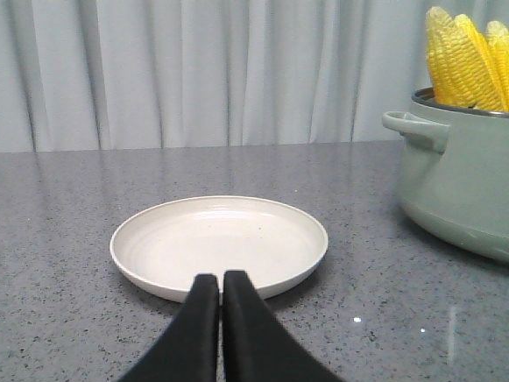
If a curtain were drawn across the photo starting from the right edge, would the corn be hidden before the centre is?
Yes.

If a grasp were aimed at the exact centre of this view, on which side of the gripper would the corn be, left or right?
Right.

